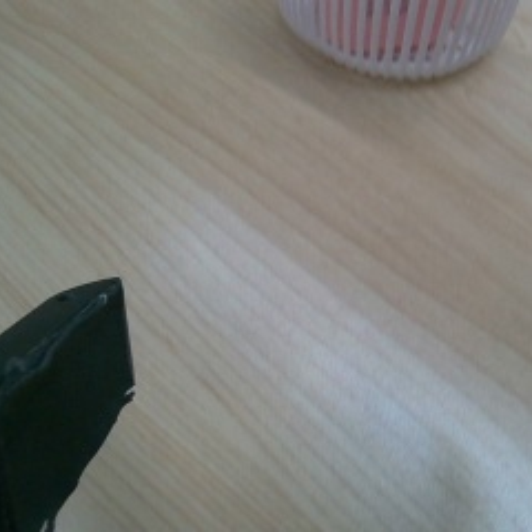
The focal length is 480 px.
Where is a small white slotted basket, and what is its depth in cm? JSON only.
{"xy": [402, 38], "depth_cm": 21.1}
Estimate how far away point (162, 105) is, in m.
0.23
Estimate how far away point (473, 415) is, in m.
0.15
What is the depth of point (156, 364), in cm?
16.5
